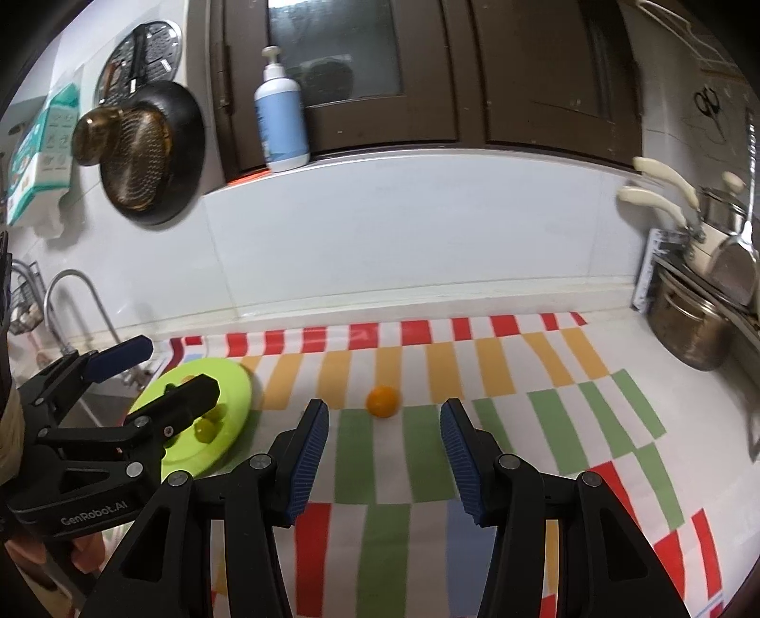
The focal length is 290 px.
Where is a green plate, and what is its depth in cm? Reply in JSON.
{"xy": [191, 456], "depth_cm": 25.7}
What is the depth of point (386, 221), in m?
0.361
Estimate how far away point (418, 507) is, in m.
0.214
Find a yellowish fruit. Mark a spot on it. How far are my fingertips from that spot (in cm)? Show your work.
Where the fingertips would meet: at (387, 407), depth ≈ 12.9 cm
Yellowish fruit: at (384, 400), depth ≈ 29.5 cm
Forward = object depth − fingertip depth = 29.5 − 12.9 = 16.6 cm
Right of the fingertips ≈ -0.2 cm
Down from the fingertips ≈ 3.8 cm
Straight-line distance = √(forward² + right² + down²) = √(16.6² + (-0.2)² + 3.8²) = 17.0 cm
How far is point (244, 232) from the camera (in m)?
0.358
